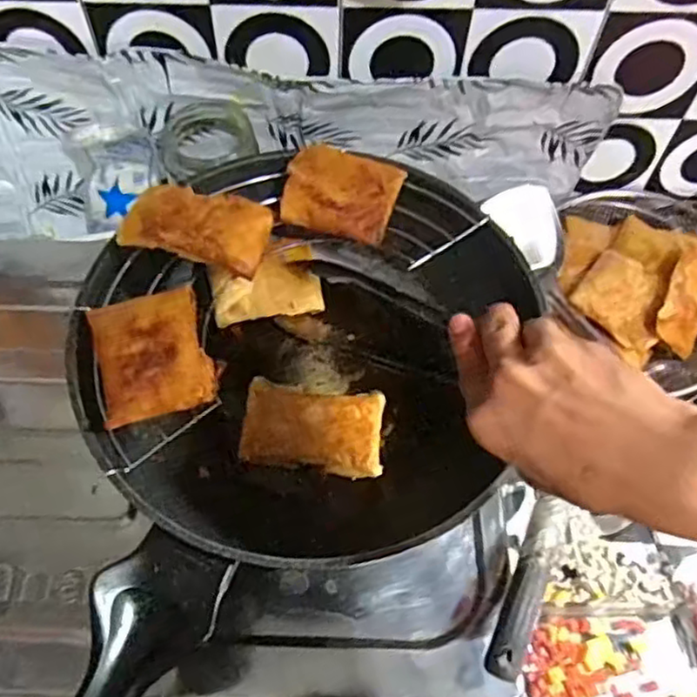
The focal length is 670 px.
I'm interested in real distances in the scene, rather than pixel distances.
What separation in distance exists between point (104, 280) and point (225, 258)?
9.2 centimetres

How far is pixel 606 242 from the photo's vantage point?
2.131ft

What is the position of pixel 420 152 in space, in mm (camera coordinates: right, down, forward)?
(66, -180, 626)

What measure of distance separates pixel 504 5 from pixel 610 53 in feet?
0.337

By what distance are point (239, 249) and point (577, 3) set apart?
31.0 cm

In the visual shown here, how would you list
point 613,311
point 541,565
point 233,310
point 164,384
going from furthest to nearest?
point 613,311, point 233,310, point 541,565, point 164,384

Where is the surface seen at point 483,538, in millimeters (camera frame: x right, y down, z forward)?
(96, 137, 491)

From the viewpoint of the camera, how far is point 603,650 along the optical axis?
0.556 meters

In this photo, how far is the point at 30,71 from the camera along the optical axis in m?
0.552

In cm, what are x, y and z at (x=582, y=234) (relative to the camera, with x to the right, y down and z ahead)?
(22.2, -10.8, 65.6)

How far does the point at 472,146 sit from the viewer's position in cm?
61.7

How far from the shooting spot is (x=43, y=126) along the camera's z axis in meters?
0.605

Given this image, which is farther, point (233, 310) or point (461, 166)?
point (461, 166)

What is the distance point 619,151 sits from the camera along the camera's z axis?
708 millimetres

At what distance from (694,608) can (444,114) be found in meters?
0.458

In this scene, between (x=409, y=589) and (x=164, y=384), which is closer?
(x=164, y=384)

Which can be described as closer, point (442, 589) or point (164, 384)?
point (164, 384)

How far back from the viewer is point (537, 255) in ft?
2.059

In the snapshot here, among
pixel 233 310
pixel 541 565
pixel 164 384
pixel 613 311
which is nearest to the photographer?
pixel 164 384

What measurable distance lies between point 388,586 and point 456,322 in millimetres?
203

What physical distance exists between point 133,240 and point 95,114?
213mm

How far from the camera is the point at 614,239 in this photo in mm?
647

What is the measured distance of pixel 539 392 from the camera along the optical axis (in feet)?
1.038
